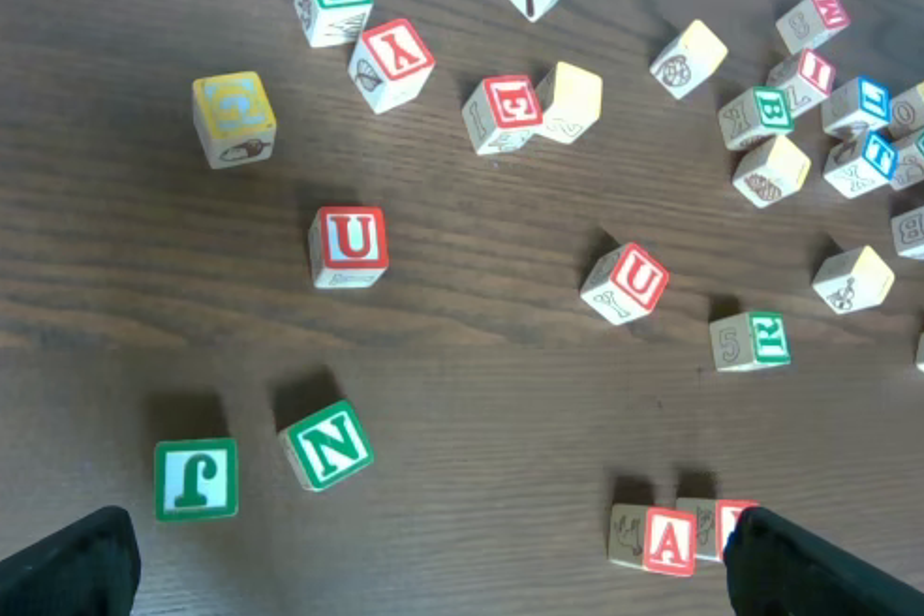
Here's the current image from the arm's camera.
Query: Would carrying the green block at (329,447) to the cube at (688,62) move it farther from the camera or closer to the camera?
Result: farther
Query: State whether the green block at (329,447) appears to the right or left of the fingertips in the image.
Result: left
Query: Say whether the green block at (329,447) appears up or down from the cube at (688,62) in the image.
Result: down
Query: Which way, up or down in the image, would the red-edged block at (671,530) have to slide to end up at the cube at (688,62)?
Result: up
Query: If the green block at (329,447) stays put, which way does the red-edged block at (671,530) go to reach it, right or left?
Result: left
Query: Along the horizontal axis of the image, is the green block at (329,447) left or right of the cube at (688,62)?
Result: left
